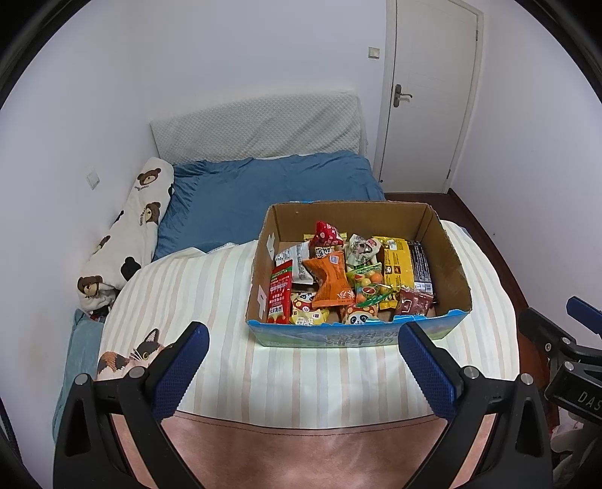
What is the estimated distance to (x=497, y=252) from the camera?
1.496m

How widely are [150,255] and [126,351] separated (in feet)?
2.446

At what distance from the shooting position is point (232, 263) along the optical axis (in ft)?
1.573

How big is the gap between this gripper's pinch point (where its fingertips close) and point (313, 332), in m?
0.188

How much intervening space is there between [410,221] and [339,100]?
1334 mm

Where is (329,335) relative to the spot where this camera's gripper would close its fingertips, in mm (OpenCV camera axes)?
(38, 80, 185)

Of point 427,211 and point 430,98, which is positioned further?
point 430,98

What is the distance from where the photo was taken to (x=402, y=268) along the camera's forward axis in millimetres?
414

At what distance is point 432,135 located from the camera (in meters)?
1.609

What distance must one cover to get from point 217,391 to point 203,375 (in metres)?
0.039

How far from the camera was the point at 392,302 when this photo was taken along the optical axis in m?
0.387

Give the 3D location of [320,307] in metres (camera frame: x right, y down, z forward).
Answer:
(0.030, 0.089, 0.385)

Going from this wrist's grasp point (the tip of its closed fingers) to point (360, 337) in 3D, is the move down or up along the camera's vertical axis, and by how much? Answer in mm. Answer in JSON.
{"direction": "down", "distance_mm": 87}

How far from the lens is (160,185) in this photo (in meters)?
1.174

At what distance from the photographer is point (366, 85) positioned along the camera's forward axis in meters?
1.291

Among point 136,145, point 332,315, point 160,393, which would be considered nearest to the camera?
point 160,393

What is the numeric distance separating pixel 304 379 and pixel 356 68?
5.829 feet

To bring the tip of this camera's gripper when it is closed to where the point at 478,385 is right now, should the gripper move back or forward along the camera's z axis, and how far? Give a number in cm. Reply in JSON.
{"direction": "back", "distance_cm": 7.8}

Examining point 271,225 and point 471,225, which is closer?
point 271,225

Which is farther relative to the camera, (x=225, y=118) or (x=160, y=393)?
(x=225, y=118)

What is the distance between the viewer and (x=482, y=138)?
137.2cm

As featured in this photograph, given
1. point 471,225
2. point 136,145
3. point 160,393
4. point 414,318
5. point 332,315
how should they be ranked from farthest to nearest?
point 471,225, point 136,145, point 332,315, point 414,318, point 160,393

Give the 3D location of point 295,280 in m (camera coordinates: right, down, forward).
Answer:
(-0.014, 0.046, 0.424)

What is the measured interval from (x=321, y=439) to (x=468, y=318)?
0.358 m

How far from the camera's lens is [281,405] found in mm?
314

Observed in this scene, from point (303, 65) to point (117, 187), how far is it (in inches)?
55.99

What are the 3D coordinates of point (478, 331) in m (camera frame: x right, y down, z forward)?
(0.352, 0.152, 0.346)
